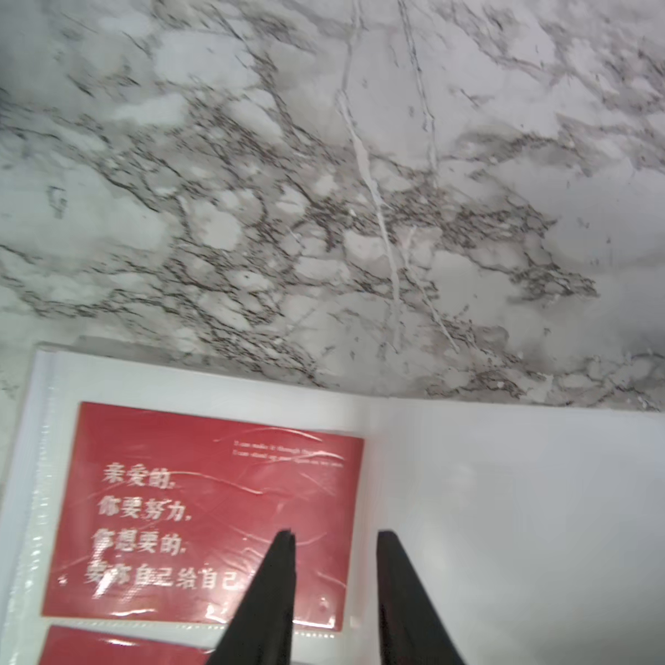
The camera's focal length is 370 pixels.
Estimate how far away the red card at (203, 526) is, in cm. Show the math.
True size: about 13.9 cm
Opposite edges: (62, 508), (350, 545)
Size in pixels = sqrt((350 - 62)^2 + (545 - 508)^2) = 290 px
Distance from the camera = focal length * true size / size in pixels = 370 * 13.9 / 290 = 17.7 cm
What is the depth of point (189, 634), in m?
0.18
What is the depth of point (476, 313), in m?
0.23
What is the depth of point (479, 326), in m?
0.23
